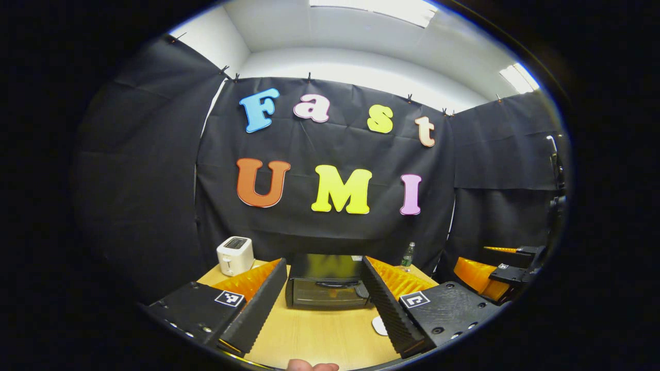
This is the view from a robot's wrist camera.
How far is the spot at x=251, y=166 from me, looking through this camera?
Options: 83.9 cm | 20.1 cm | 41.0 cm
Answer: 83.9 cm
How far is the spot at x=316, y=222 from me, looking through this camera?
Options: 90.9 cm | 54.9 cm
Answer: 90.9 cm
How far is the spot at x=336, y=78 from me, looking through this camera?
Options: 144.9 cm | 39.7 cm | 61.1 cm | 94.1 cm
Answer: 94.1 cm
